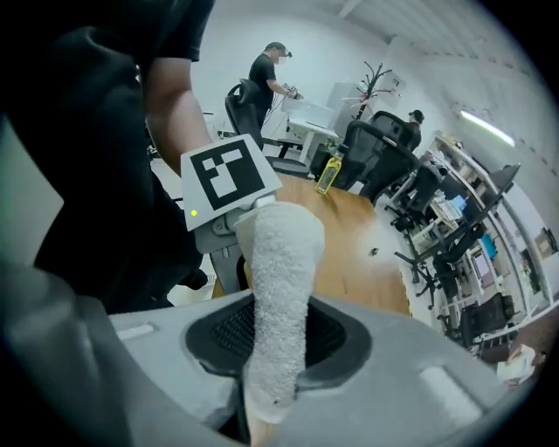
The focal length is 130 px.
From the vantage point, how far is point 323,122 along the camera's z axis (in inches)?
52.27

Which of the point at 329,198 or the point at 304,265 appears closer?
the point at 304,265

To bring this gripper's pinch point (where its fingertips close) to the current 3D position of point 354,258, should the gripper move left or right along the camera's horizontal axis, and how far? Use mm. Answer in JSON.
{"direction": "right", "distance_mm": 236}

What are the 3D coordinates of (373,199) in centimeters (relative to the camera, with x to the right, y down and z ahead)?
(74.0, -19.6, 92.0)

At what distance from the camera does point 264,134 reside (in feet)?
8.21

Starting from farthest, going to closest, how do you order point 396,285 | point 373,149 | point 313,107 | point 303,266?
point 313,107, point 373,149, point 396,285, point 303,266

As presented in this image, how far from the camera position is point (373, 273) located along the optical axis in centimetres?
35.4

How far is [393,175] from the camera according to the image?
0.71 m

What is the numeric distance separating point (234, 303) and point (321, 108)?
1.85 metres

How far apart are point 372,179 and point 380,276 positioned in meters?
0.77

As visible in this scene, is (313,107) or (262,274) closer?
(262,274)

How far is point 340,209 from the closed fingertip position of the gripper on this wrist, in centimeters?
48.5

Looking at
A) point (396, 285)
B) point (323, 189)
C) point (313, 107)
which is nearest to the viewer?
point (396, 285)

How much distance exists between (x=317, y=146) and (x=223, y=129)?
197.1 cm

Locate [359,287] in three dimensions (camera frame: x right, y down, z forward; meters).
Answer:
(0.221, 0.179, 0.318)

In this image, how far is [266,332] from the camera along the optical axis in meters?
0.08

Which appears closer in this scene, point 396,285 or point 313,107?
point 396,285

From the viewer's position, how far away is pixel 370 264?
14.67 inches

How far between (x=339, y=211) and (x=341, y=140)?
159.8cm

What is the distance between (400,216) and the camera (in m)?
1.80

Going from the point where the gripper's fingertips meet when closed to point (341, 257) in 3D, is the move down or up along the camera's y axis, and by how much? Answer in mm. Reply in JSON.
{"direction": "down", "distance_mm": 48}

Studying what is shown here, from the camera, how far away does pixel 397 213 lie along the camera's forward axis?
6.413ft

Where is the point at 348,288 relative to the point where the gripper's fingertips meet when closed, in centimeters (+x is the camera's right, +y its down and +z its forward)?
(19.1, 12.1, 20.5)

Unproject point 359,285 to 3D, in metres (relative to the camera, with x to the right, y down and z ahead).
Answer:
(0.223, 0.173, 0.322)

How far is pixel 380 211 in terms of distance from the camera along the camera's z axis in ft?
6.59

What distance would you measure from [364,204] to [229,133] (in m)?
2.94

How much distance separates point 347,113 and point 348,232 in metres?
1.97
